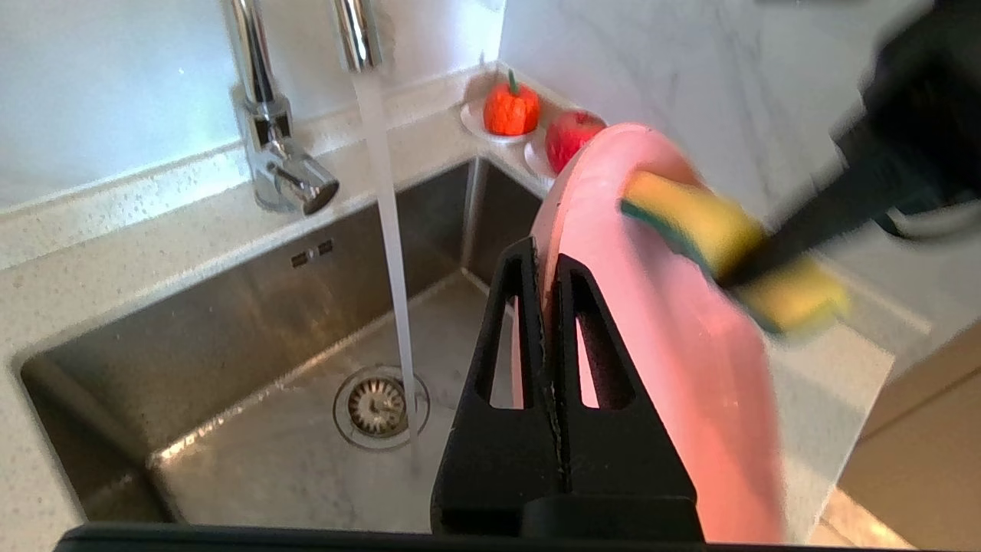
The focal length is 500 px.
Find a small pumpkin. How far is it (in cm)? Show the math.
Location: (512, 110)
Edges: (492, 133), (530, 89)
Apparent size = sqrt((530 - 492)^2 + (133 - 89)^2) = 58 px
True size: about 7.6 cm
Depth = focal length * true size / apparent size = 500 * 7.6 / 58 = 65.5 cm
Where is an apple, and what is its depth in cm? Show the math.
Location: (577, 125)
Edges: (547, 155), (590, 112)
Apparent size = sqrt((590 - 547)^2 + (155 - 112)^2) = 61 px
True size: about 7.2 cm
Depth = focal length * true size / apparent size = 500 * 7.2 / 61 = 59.0 cm
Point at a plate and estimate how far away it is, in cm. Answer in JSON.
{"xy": [471, 113], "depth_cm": 69.6}
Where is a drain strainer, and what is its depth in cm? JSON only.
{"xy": [369, 401], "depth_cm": 66.6}
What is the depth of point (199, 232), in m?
0.497
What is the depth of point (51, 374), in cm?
41.7
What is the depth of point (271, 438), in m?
0.616
